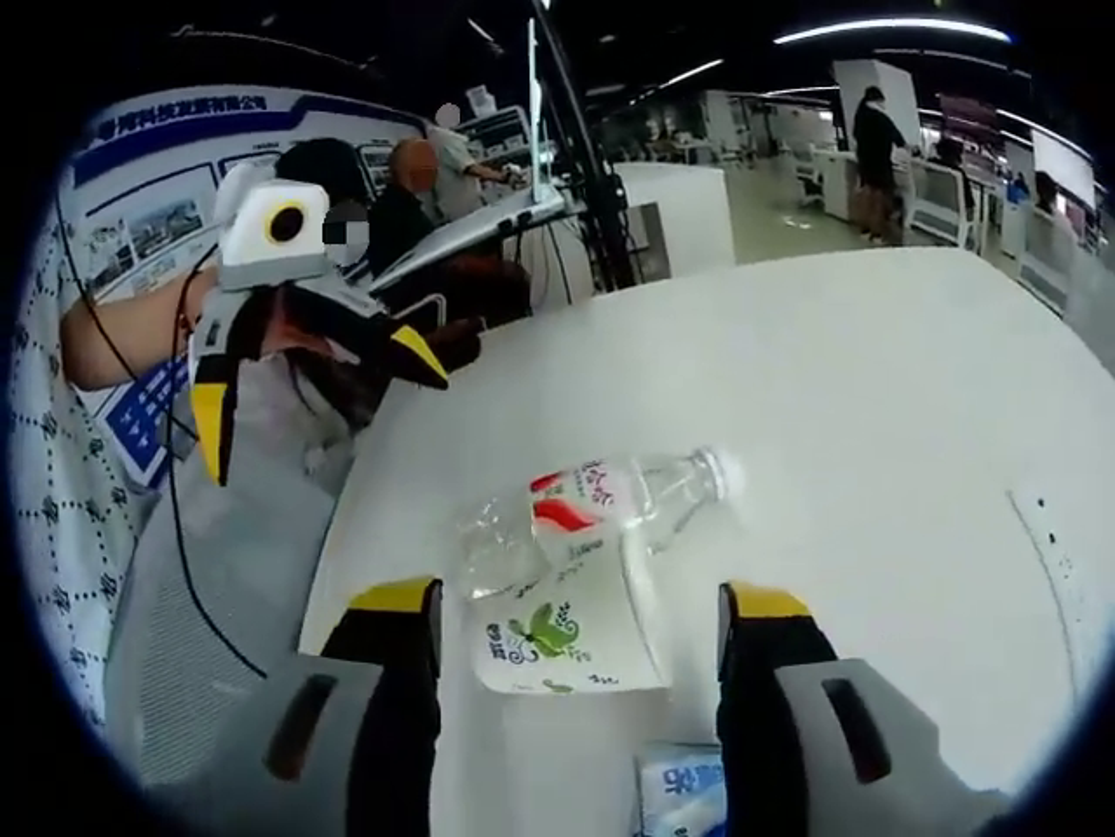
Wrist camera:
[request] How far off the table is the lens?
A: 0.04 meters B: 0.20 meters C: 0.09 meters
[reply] B: 0.20 meters
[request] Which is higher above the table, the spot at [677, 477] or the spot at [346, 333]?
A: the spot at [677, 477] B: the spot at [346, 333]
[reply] B: the spot at [346, 333]
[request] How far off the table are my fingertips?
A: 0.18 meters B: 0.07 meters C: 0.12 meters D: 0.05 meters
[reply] B: 0.07 meters
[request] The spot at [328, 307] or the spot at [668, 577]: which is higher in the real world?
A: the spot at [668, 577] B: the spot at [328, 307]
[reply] B: the spot at [328, 307]
